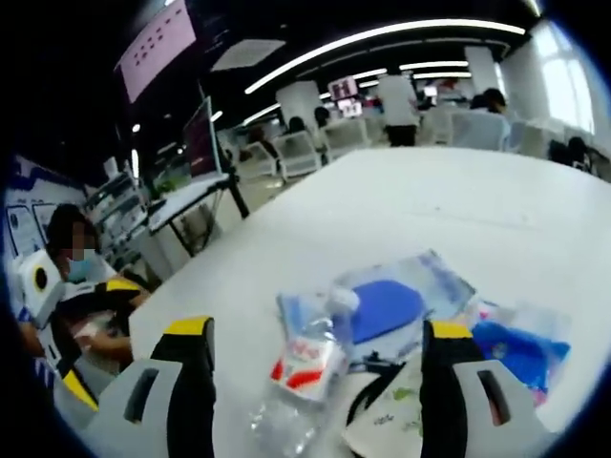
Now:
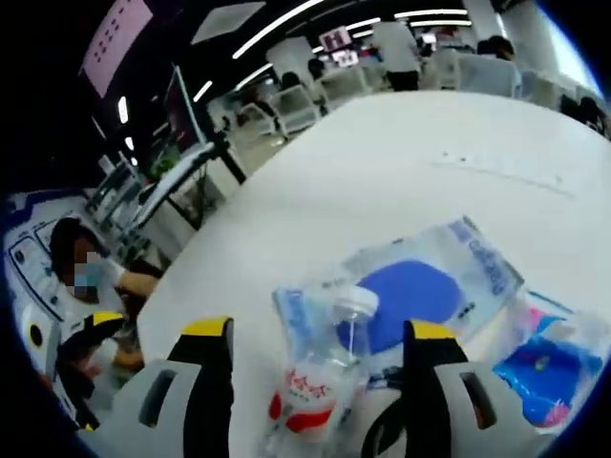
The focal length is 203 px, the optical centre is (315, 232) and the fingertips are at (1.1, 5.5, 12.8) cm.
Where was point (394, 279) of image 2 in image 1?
[373, 292]
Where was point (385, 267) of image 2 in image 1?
[366, 284]
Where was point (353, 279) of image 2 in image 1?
[341, 291]
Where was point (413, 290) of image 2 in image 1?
[386, 300]
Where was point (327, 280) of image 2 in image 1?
[320, 291]
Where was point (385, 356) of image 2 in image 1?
[363, 347]
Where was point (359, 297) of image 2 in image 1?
[349, 298]
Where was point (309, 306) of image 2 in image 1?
[306, 307]
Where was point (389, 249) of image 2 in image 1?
[370, 271]
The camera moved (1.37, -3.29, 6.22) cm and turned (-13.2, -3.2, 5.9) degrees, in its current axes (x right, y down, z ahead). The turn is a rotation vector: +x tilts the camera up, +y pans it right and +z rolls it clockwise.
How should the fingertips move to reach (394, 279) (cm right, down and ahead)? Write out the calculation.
In image 1: (373, 292)
Lens distortion: small
With the camera's turn undone = (373, 292) rotated by (13.2, 3.2, -5.9) degrees = (387, 238)
Disparity in y = 238 − 279 = -41 px
Pixels from centre = 238 − 232 = 6 px
Depth = (focal length × move down − pixels from centre × move ahead) / disparity = (203 × (-3.29) − 6 × 6.22) / (-41) = (-667.87 − 37.32) / (-41) = -705.19 / (-41) = 17.2 cm
Right of the camera ≈ 7.3 cm
Down from the camera ≈ 4.3 cm
From the fingertips = (right, down, depth) − fingertips = (7.3, 4.3, 17.2) − (1.1, 5.5, 12.8) = (6.2, -1.2, 4.4) cm
If I closed now, would that point be between the fingertips? no
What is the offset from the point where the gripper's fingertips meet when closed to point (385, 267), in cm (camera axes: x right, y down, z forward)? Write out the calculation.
In image 1: (366, 284)
Lens distortion: small
With the camera's turn undone = (366, 284) rotated by (13.2, 3.2, -5.9) degrees = (379, 231)
Disparity in y = 231 − 267 = -36 px
Pixels from centre = 231 − 232 = -1 px
Depth = (focal length × move down − pixels from centre × move ahead) / disparity = (203 × (-3.29) − (-1) × 6.22) / (-36) = (-667.87 − (-6.22)) / (-36) = -661.65 / (-36) = 18.4 cm
Right of the camera ≈ 6.7 cm
Down from the camera ≈ 3.4 cm
From the fingertips = (right, down, depth) − fingertips = (6.7, 3.4, 18.4) − (1.1, 5.5, 12.8) = (5.6, -2.1, 5.6) cm
If I closed now, would that point be between the fingertips? no
